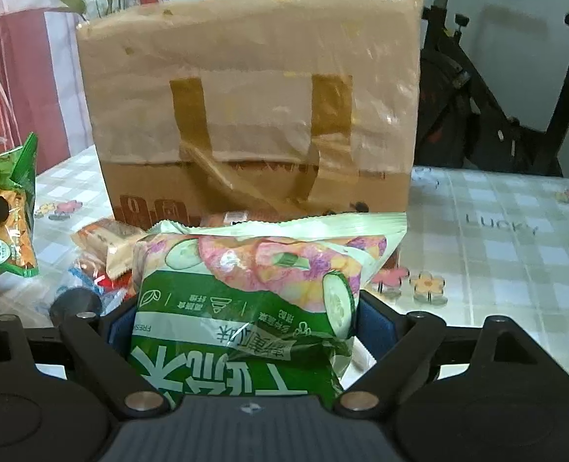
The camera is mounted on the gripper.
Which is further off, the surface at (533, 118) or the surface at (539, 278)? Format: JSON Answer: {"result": "surface at (533, 118)"}
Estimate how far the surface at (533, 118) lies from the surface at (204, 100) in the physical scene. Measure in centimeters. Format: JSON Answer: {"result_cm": 132.7}
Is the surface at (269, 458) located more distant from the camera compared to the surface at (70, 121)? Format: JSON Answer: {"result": false}
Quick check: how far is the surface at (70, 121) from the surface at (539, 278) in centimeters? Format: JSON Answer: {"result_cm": 79.5}
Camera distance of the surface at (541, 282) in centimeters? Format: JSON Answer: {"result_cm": 26.8}
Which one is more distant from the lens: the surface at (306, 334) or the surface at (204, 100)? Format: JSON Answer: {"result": "surface at (204, 100)"}
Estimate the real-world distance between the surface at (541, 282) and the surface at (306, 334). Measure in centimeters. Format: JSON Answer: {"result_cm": 28.1}
